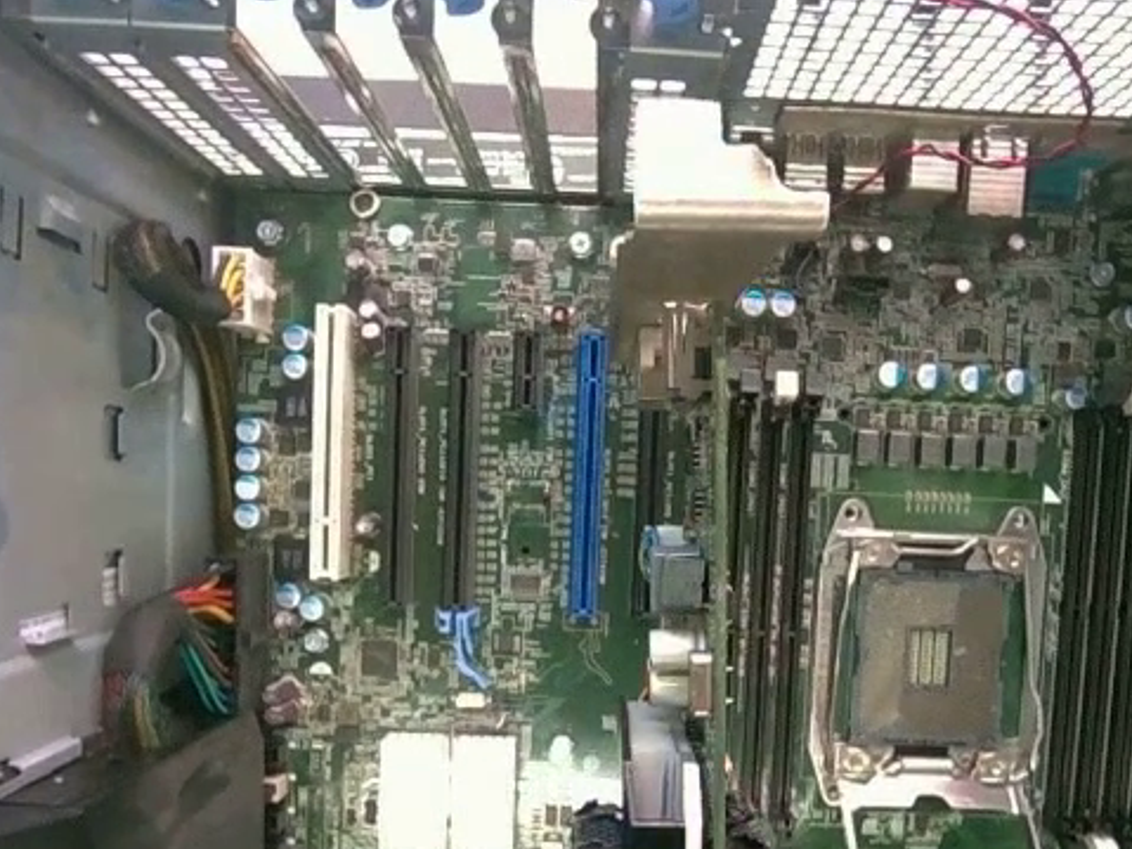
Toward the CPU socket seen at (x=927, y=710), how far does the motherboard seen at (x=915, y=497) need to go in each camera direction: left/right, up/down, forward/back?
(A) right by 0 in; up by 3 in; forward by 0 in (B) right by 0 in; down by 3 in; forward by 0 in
(B)
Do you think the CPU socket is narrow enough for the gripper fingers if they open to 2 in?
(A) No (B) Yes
(A)
